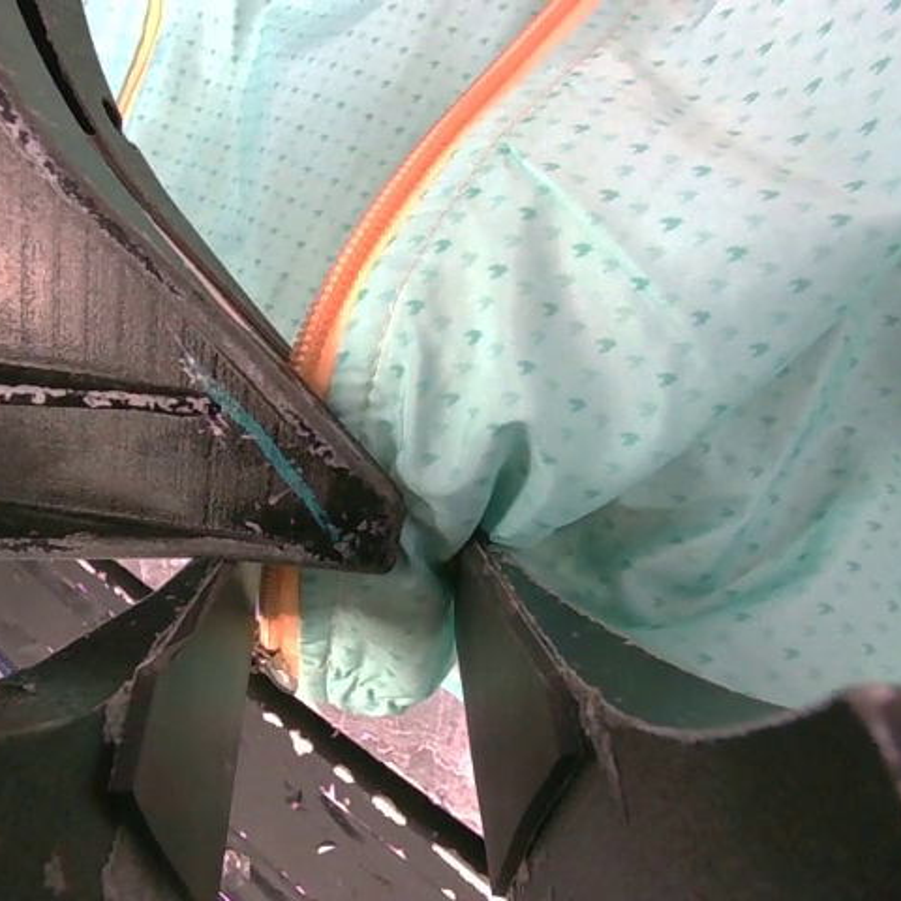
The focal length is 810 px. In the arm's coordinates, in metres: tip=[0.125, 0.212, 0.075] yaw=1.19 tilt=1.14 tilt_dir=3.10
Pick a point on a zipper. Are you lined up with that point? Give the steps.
Zipper: pixel (314, 357)
Going straight down, the gripper lands at: (492, 551)
Offset right in the image: about 0.013 m (measured parallel to the ground, though from here the point appears left of the landing spot)
Offset up in the image: about 0.028 m
Image right, in the arm's axes = (cos(yaw), sin(yaw)) = (cos(1.19), sin(1.19)) = (0.372, 0.928)
Image up, in the arm's axes = (-sin(yaw), cos(yaw)) = (-0.928, 0.372)
Move = offset right * image right + offset up * image up = 0.013 * (0.372, 0.928) + 0.028 * (-0.928, 0.372) = (-0.021, 0.022) m
New position = tip + move = (0.125, 0.212) + (-0.021, 0.022) = (0.104, 0.234) m
Length of the move = sqrt((-0.021)^2 + 0.022^2) = 0.030 m
Lined up (within 0.02 m)? 0.030 >= 0.02, so no
